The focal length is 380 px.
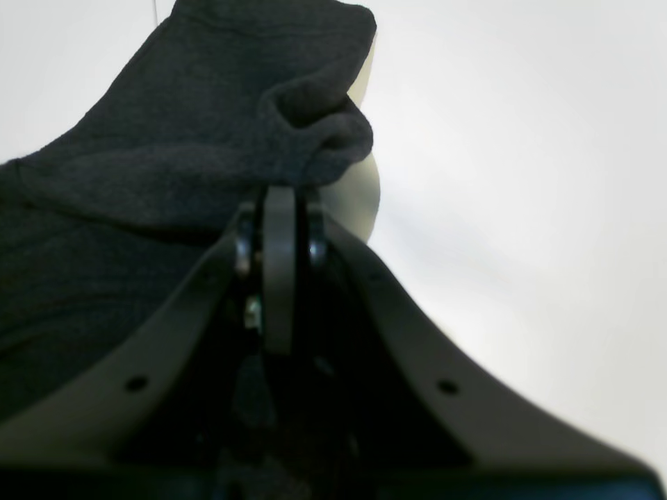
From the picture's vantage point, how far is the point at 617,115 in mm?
184

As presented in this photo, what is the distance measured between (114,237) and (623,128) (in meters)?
0.231

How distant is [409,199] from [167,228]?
113 mm

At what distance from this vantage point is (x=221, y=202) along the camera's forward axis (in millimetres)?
152

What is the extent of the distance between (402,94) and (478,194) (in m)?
0.061

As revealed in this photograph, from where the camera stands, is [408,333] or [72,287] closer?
[408,333]

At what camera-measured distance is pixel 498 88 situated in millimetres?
189

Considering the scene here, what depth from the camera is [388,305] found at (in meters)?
0.076

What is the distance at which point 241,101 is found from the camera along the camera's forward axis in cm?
16.8

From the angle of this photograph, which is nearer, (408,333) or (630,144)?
(408,333)

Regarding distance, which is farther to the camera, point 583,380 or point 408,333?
point 583,380

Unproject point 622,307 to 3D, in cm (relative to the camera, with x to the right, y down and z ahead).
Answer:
(12.6, 2.5, 18.1)

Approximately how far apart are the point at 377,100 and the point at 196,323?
0.520 ft

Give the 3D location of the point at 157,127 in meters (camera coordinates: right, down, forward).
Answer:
(-0.080, -0.056, 0.166)

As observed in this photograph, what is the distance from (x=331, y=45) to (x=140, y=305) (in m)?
0.143

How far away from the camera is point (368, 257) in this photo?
91 mm

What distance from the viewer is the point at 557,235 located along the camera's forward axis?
0.604ft

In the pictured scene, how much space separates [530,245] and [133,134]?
0.188m

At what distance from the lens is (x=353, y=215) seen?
187 mm

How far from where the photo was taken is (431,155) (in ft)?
0.622

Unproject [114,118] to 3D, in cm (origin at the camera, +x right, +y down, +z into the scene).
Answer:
(-10.1, -6.1, 16.6)
